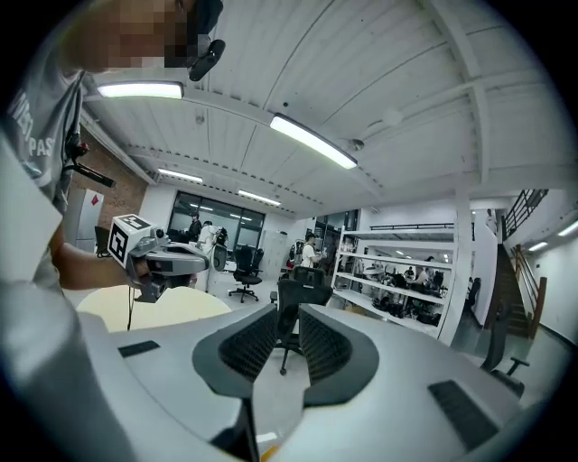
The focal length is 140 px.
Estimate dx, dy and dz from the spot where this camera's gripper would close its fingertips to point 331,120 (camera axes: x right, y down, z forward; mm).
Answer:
(592, -1532, 1267)

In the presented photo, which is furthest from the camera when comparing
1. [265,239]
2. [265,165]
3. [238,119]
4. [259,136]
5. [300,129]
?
[265,239]

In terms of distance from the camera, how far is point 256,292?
11.546 feet

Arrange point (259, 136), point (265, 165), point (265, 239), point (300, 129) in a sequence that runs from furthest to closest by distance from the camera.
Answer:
point (265, 239) → point (265, 165) → point (259, 136) → point (300, 129)

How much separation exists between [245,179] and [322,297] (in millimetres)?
3245

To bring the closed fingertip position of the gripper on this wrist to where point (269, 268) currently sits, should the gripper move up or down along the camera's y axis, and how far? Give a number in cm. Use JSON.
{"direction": "down", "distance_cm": 116.6}

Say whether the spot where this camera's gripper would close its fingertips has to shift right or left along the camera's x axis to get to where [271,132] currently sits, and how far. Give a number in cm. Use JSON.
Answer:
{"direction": "left", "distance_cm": 20.8}

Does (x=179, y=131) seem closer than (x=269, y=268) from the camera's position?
Yes

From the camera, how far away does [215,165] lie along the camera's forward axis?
293.9 cm

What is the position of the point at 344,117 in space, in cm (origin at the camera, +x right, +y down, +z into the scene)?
(72.3, -147.0, 128.8)

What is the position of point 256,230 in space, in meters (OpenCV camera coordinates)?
(-1.175, -0.269, 5.365)

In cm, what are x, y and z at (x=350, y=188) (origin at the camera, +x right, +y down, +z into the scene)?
(153.4, -115.9, 294.1)

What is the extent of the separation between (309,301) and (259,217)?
4.631 meters

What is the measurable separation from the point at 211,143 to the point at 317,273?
289.2 centimetres

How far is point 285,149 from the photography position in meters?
2.128

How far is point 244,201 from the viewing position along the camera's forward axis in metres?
5.019

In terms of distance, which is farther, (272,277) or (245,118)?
(272,277)

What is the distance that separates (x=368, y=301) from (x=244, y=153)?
3.712m

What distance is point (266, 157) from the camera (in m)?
2.448

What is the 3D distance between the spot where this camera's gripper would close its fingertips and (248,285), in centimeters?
324.9

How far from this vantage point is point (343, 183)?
283.2 centimetres

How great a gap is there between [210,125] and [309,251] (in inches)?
118.04

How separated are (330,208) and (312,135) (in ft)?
9.926

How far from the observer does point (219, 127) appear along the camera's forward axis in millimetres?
1736

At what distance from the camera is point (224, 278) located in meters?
4.060

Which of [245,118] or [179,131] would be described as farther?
[179,131]

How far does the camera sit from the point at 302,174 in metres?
2.855
